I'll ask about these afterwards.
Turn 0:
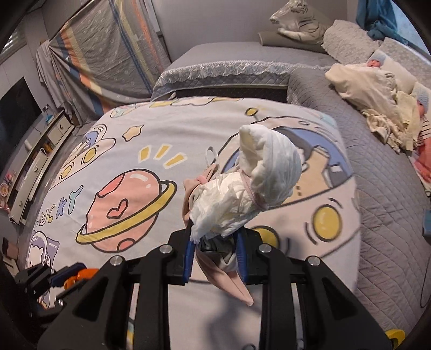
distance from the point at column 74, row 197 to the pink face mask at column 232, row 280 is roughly 36cm
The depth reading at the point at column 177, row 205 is 21cm.
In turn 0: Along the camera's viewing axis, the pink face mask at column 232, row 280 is 10cm out.
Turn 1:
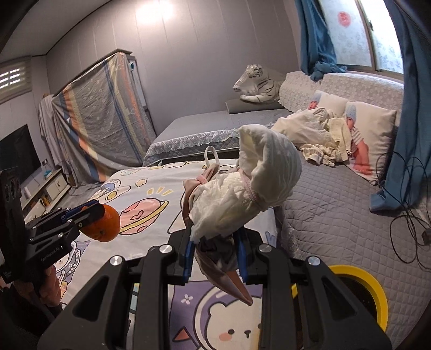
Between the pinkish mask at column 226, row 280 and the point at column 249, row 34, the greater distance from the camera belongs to the point at column 249, row 34.
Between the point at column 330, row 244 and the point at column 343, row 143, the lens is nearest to the point at column 330, row 244.
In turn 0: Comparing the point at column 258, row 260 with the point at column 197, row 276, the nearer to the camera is the point at column 258, row 260.
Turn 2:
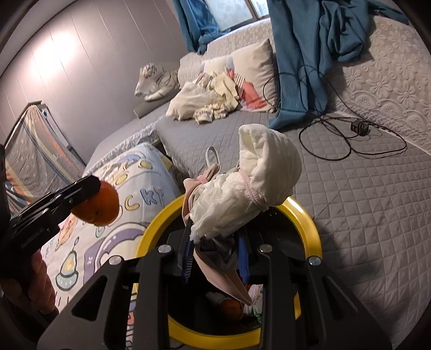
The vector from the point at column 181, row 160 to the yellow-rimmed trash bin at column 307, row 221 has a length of 60cm.
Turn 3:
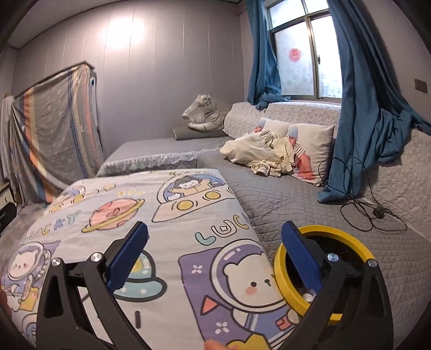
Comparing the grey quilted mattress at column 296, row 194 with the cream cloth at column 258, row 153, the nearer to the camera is the grey quilted mattress.
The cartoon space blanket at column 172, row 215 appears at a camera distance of 39cm.
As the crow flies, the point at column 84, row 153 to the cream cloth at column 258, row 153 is 186cm.
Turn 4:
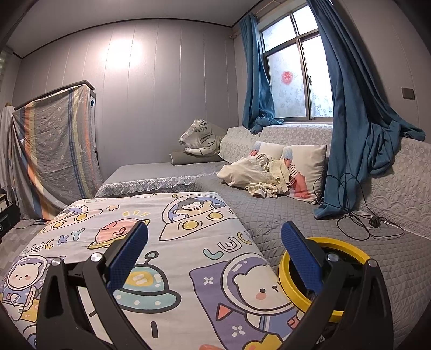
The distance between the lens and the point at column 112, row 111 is 190cm.
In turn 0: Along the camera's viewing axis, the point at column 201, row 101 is 36cm out.
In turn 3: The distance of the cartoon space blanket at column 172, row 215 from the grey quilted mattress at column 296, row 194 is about 61cm.
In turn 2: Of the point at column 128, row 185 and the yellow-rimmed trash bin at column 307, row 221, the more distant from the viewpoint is the point at column 128, row 185.
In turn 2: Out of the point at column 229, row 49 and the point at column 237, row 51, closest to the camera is the point at column 237, row 51.
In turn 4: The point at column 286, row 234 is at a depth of 10cm.
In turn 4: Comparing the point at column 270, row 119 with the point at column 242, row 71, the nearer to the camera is the point at column 270, row 119.
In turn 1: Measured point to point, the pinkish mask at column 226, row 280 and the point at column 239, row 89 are 206cm apart.
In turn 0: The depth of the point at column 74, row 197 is 26cm.
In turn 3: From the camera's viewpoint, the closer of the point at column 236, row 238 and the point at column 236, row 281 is the point at column 236, row 281.
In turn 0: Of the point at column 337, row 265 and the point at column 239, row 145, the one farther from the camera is the point at column 239, row 145.
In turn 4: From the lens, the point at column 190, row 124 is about 238cm away.
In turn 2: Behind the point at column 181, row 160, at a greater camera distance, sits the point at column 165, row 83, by 111cm.
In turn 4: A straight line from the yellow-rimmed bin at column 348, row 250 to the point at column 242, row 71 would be 276cm long.
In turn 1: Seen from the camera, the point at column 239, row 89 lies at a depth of 181cm.
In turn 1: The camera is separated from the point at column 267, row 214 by 40cm.
